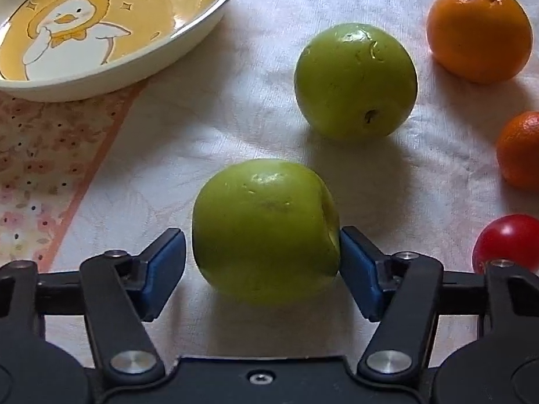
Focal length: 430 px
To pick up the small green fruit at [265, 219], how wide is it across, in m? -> Approx. 0.045 m
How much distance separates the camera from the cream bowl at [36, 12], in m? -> Approx. 0.278 m
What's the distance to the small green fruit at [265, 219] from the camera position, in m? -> Approx. 0.121 m
